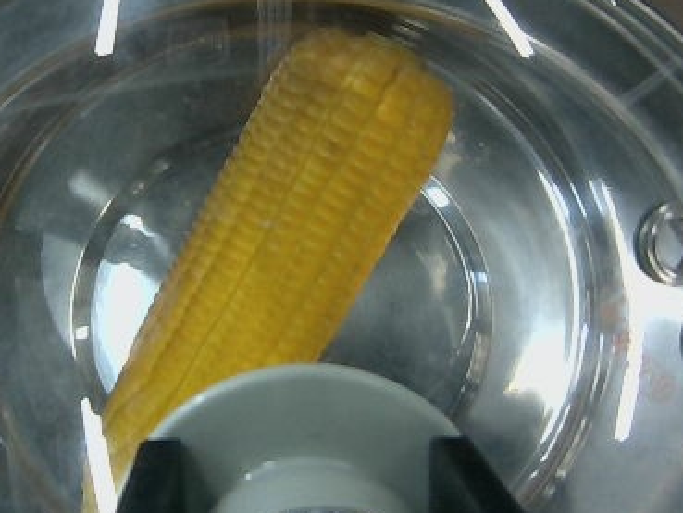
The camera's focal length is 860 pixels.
Along the tool axis, the lid sits beyond the tool tip by 91 mm.
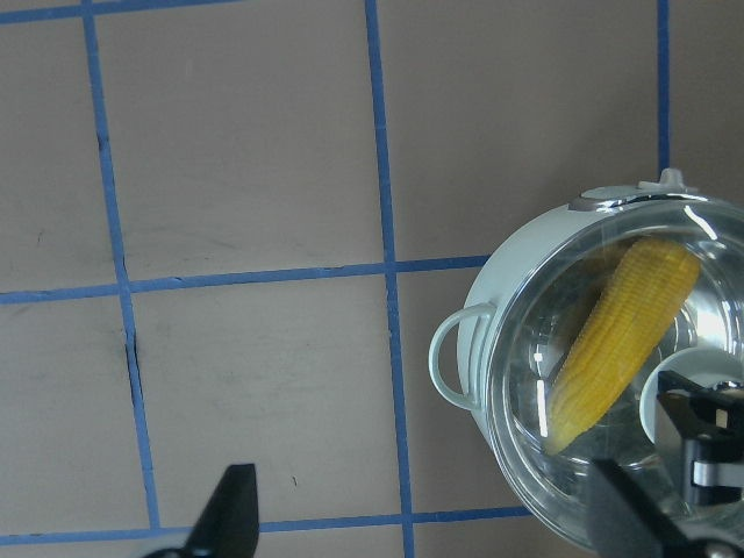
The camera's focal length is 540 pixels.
Along the tool axis, the lid @ (x=536, y=470) sits beyond the tool tip by 199 mm.
